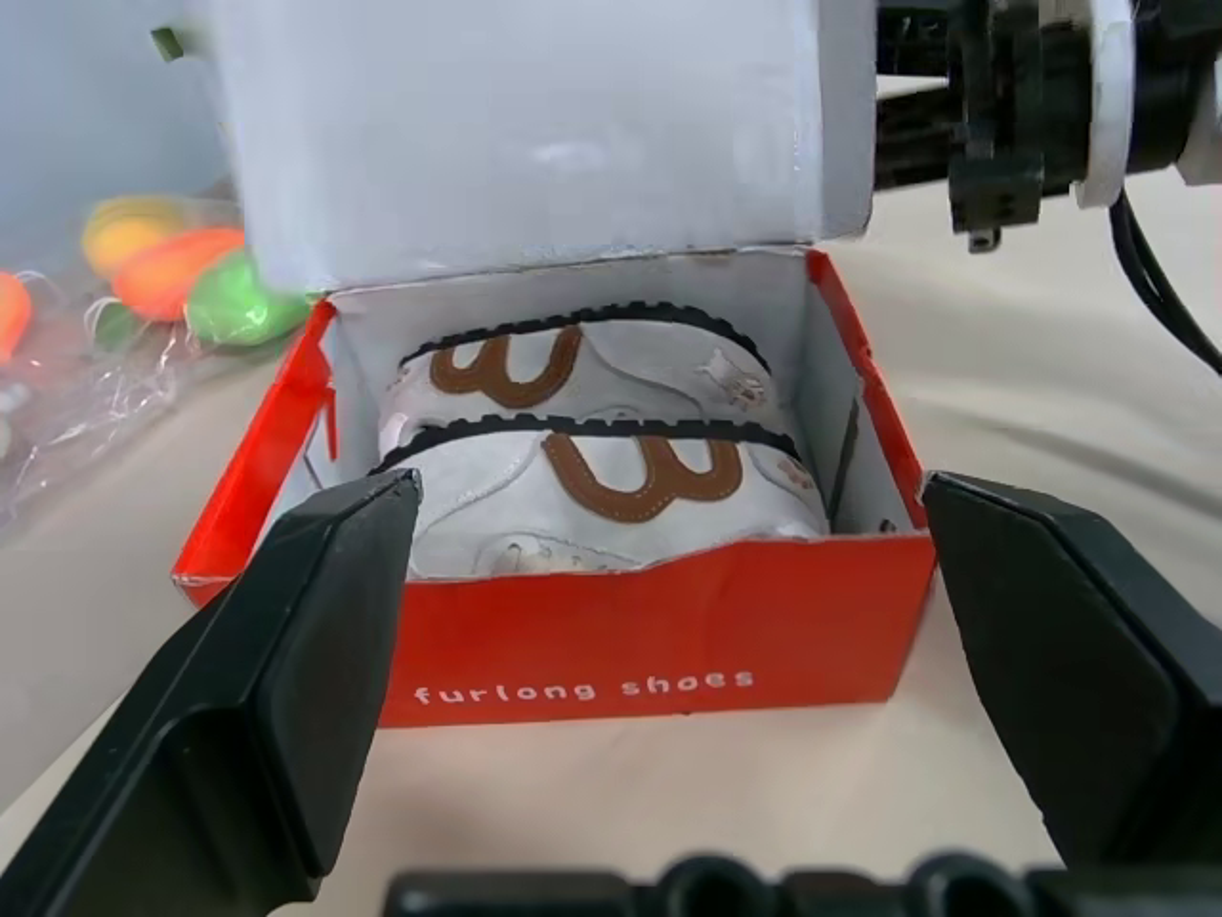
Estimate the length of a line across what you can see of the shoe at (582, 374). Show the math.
Real size: about 13.3 cm
Edge pixels: (392, 385), (766, 365)
Size in the image = sqrt((766 - 392)^2 + (385 - 365)^2) = 375 px
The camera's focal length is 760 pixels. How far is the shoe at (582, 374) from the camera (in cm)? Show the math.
Distance = focal length * real size / size in the image = 760 * 13.3 / 375 = 27.0 cm
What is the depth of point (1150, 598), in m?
0.066
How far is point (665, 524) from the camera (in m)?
0.212
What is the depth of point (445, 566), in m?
0.213
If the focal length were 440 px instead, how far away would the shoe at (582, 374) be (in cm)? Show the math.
Distance = focal length * real size / size in the image = 440 * 13.3 / 375 = 15.6 cm
